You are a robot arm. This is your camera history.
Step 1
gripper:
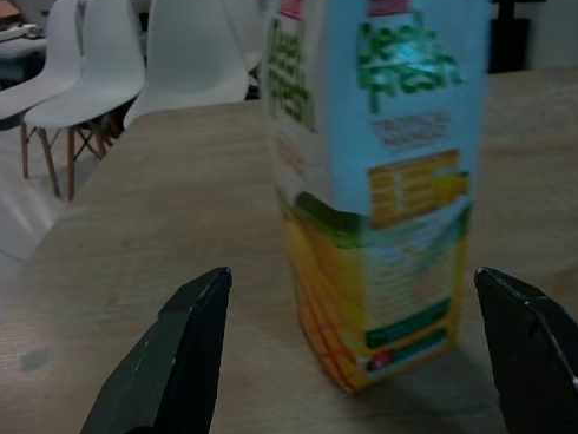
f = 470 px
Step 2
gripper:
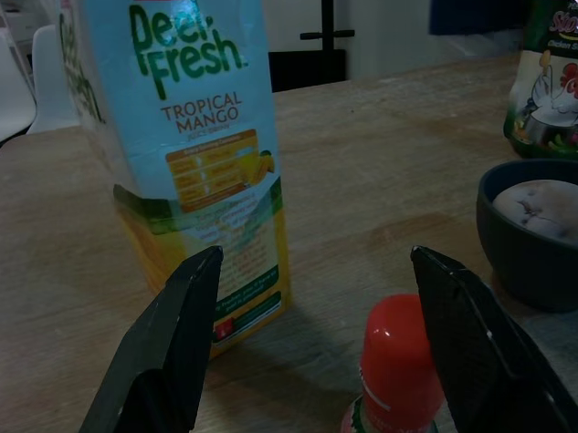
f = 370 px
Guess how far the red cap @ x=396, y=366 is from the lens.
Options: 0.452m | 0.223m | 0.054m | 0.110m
0.110m

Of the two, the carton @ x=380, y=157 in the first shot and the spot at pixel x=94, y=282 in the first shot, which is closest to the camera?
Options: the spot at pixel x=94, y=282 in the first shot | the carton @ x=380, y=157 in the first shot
the carton @ x=380, y=157 in the first shot

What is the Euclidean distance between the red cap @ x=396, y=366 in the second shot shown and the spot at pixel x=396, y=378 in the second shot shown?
0.004m

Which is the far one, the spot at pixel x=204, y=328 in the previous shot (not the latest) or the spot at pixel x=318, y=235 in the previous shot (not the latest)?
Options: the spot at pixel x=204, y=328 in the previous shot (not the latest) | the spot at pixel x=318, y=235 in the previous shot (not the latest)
the spot at pixel x=318, y=235 in the previous shot (not the latest)

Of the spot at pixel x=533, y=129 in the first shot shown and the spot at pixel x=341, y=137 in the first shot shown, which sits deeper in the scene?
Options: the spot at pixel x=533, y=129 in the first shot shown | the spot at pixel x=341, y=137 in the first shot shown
the spot at pixel x=533, y=129 in the first shot shown

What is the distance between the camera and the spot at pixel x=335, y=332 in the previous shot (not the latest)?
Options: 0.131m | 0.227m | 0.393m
0.227m

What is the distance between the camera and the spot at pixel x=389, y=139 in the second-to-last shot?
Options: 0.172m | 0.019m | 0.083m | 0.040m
0.172m

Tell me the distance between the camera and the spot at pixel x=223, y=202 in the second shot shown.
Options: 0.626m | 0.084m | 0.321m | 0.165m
0.165m

